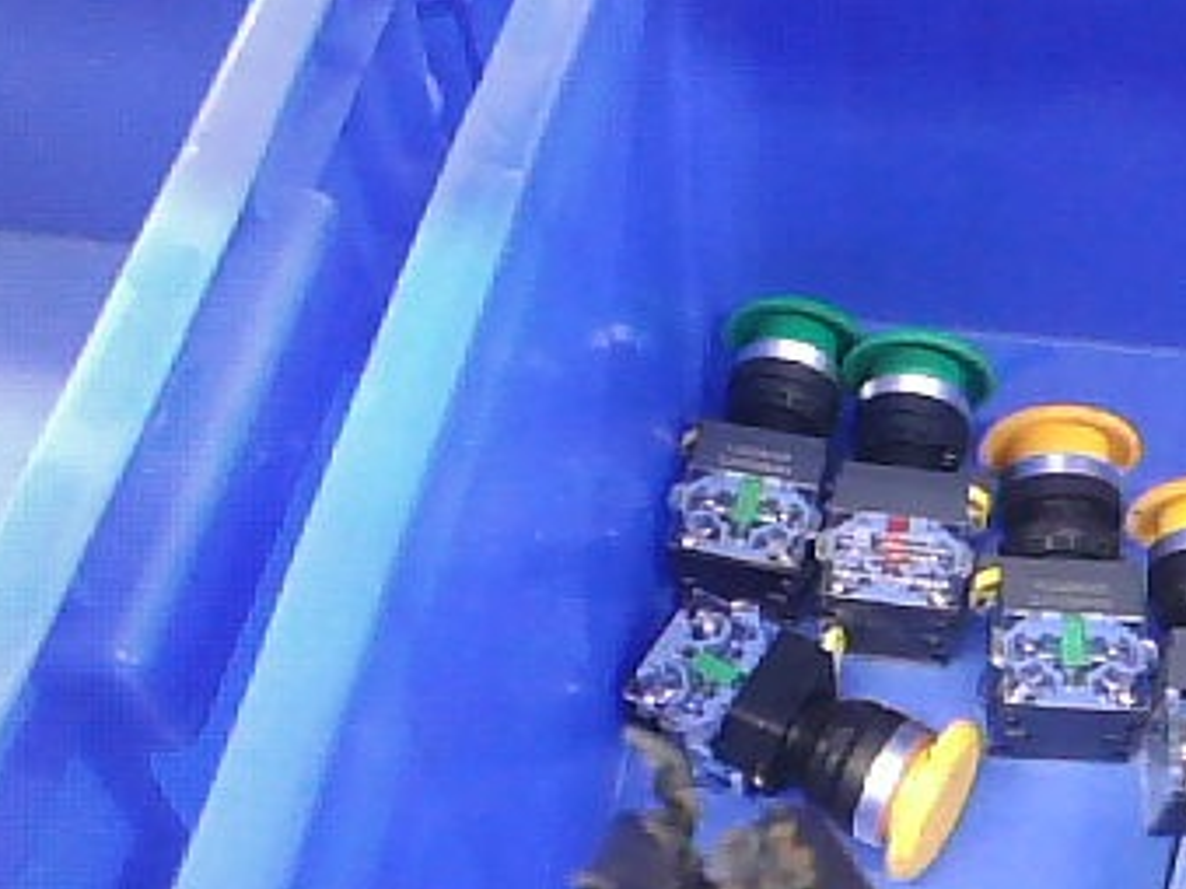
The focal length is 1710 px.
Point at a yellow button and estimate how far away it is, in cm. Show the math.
Pixel: (932, 796)
Edge pixels: (889, 870), (975, 721)
Span in pixels = sqrt((975 - 889)^2 + (870 - 721)^2) = 172 px
Physical span: about 3.7 cm
Distance = focal length * physical span / span in pixels = 1710 * 3.7 / 172 = 36.8 cm
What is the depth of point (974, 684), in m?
0.408
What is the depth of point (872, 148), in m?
0.416
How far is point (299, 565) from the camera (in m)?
0.253
